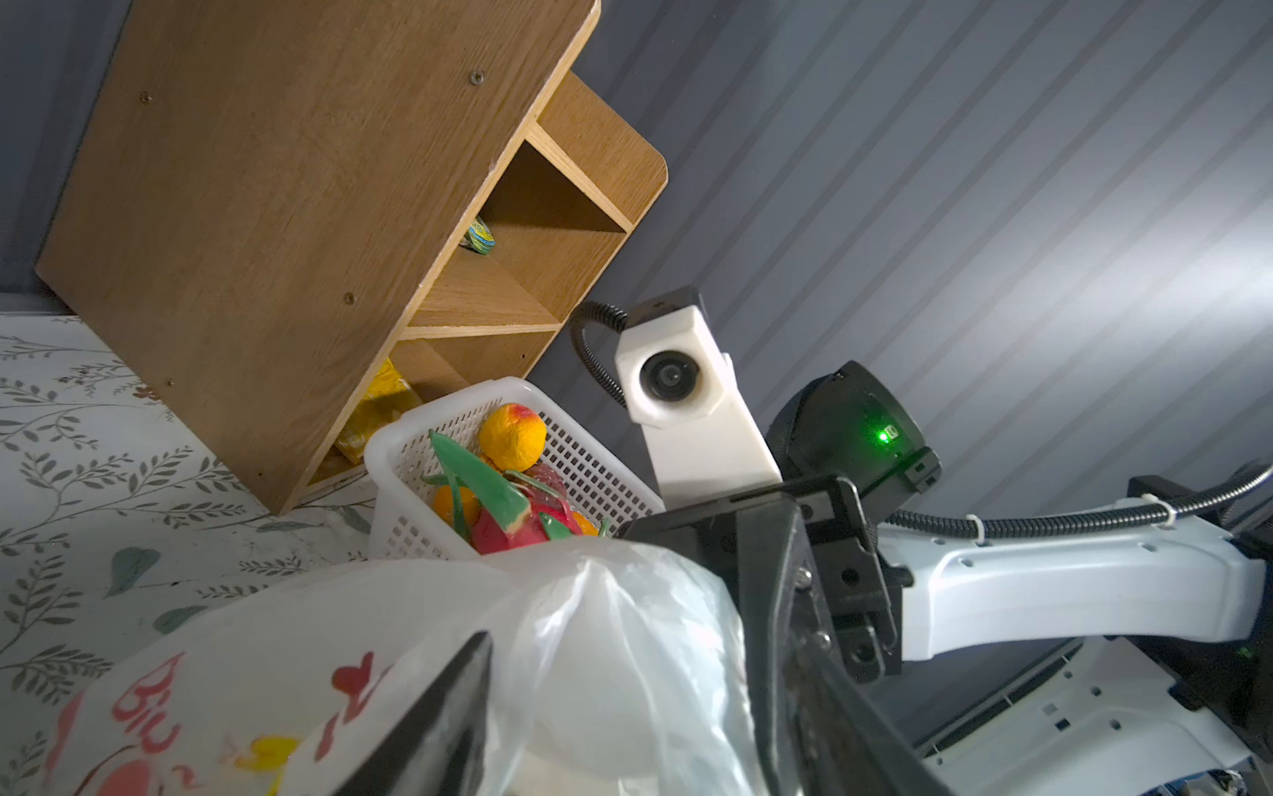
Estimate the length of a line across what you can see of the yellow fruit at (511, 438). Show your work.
Physical size ≈ 6.6 cm
Edge pixels: (483, 421), (540, 455)
Size in the image = √((540 − 483)² + (455 − 421)²) = 66 px
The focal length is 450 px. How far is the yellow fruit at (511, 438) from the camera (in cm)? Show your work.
Distance = focal length × physical size ÷ size in the image = 450 × 6.6 ÷ 66 = 45.0 cm
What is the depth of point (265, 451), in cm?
32.8
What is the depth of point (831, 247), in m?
0.562
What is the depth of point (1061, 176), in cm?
50.1
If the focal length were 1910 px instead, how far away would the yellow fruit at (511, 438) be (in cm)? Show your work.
Distance = focal length × physical size ÷ size in the image = 1910 × 6.6 ÷ 66 = 191.0 cm
